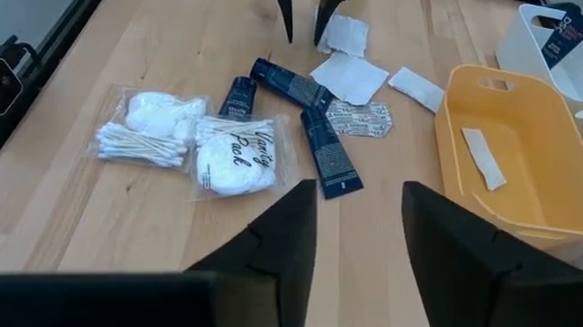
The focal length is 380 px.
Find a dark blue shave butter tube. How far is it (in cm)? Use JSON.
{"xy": [342, 182], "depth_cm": 40.0}
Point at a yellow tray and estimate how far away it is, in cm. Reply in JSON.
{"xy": [551, 206], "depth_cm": 42.2}
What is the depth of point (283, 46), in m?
0.518
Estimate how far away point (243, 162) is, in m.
0.365
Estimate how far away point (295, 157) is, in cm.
41.4
